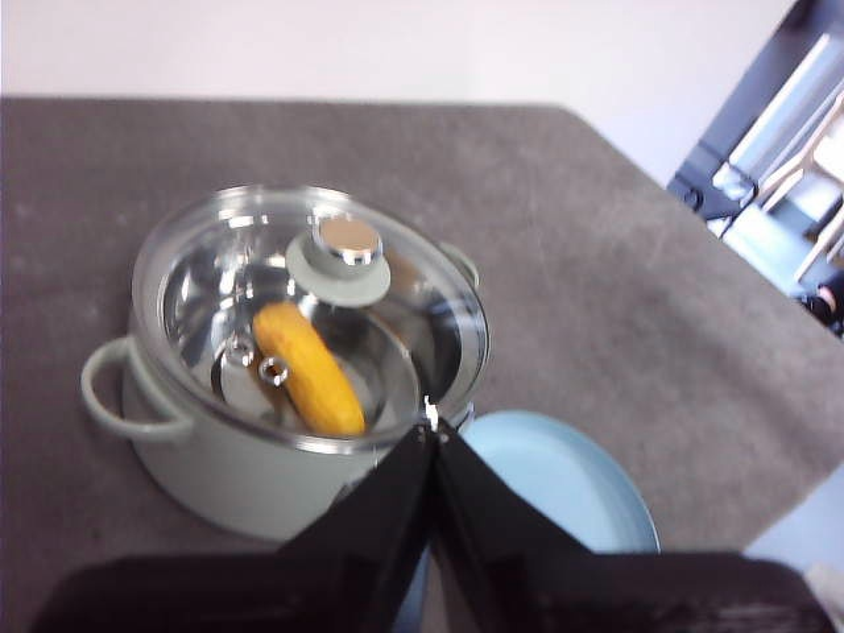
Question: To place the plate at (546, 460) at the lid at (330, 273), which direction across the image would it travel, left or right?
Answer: left

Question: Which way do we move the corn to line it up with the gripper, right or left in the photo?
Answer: right

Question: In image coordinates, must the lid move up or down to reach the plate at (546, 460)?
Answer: down

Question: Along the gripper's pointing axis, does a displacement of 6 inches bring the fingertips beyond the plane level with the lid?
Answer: no

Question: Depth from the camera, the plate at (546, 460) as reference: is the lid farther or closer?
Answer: closer

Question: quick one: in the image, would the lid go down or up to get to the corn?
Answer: down

